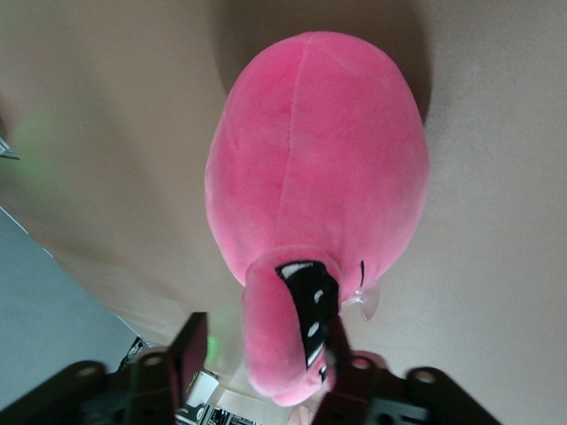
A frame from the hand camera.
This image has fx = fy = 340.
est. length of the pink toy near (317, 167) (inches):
6.7
